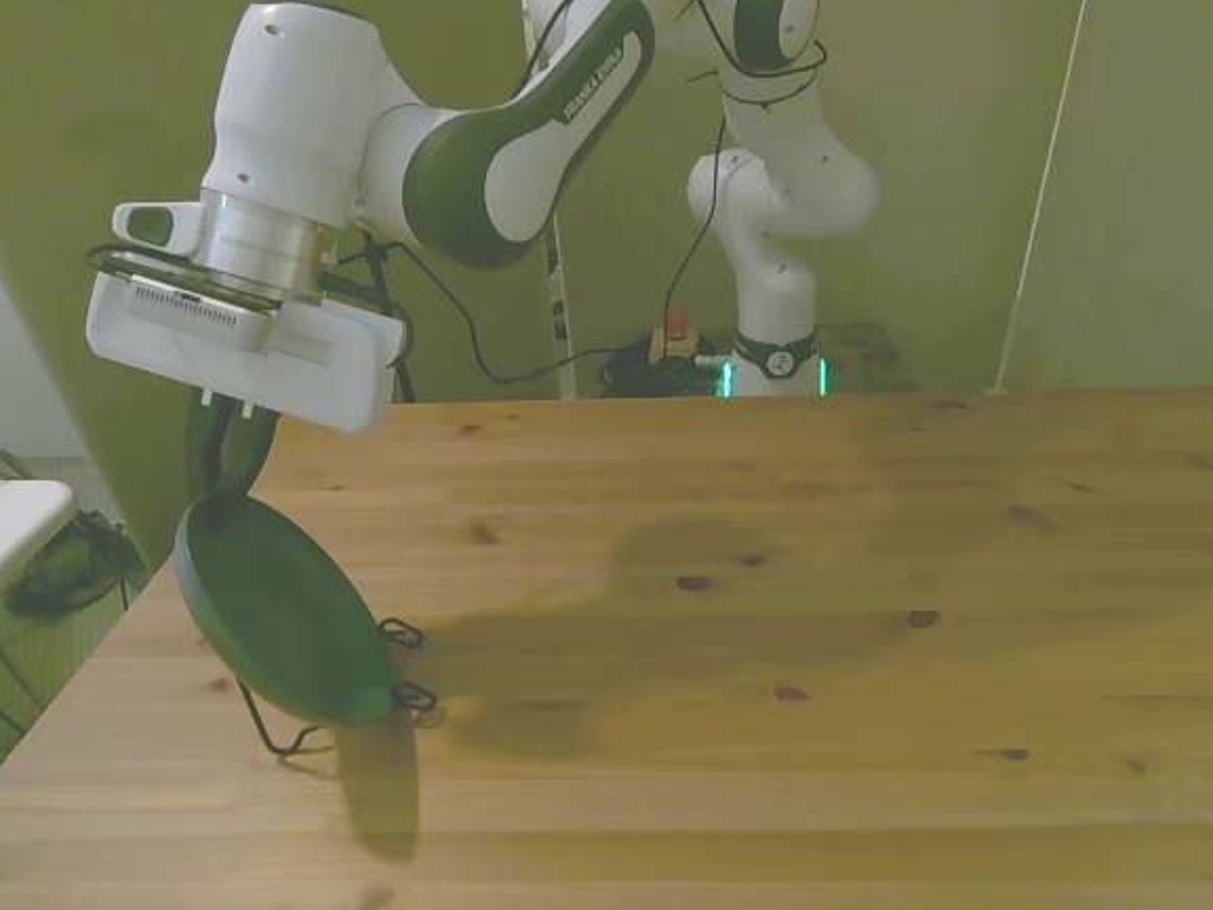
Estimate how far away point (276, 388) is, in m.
0.533
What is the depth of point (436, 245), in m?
0.530
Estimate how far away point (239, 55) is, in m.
0.483
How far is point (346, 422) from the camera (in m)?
0.533
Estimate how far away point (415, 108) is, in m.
0.548
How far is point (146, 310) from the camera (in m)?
0.534
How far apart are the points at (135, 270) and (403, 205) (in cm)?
17.6
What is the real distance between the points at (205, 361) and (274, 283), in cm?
7.8
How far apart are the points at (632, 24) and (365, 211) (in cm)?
23.4
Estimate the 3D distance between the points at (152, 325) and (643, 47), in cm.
39.3
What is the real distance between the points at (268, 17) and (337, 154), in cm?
8.0
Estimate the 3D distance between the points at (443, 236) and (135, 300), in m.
0.207
